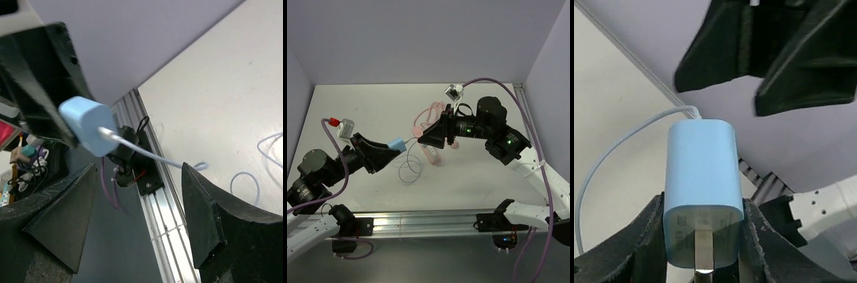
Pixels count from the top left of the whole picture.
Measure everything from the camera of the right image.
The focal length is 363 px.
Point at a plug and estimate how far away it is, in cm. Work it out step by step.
Pixel: (701, 188)
Edge pixels: (664, 204), (742, 204)
Apparent size = 742 − 664 = 78 px
Actual size ≈ 2.6 cm
Depth = focal length × actual size ÷ apparent size = 363 × 2.6 ÷ 78 = 12.1 cm
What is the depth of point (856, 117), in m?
0.761
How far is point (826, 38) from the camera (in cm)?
19.8
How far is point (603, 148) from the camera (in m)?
0.626
